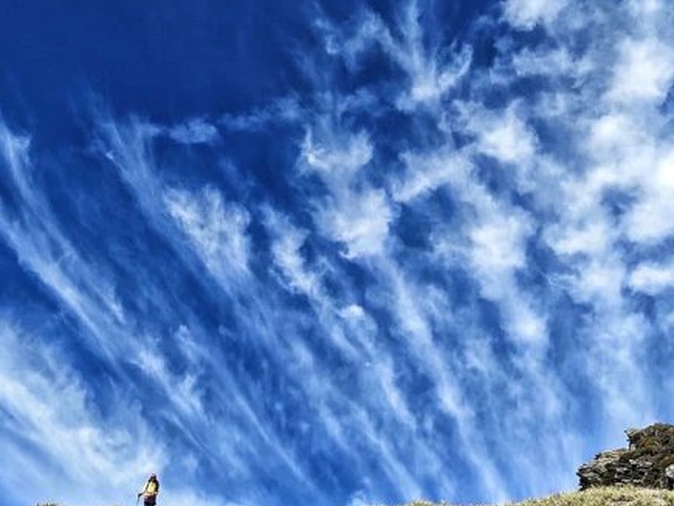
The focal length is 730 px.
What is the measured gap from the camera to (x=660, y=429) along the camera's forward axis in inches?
1632

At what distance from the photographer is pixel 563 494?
70.1ft

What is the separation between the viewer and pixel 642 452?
132 ft

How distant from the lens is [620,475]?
3948 cm

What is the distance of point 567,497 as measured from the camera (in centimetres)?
2062

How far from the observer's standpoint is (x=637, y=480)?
1513 inches

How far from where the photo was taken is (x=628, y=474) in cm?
3924

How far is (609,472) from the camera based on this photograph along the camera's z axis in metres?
40.0
